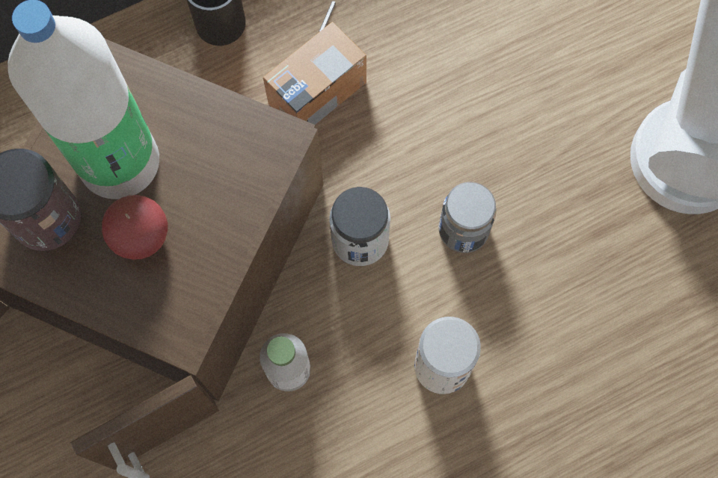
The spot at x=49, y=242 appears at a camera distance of 107.6 centimeters.
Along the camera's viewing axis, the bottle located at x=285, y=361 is 112.6 centimeters out.
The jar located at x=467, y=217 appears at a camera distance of 119.4 centimeters.
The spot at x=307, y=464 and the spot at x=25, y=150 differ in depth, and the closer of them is the spot at x=25, y=150.
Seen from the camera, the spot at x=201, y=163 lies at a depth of 113.0 centimeters.
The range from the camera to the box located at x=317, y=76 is 126.7 centimeters.
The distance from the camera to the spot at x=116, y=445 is 108.0 centimeters.
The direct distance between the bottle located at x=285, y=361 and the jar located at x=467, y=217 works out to 26.5 centimeters.
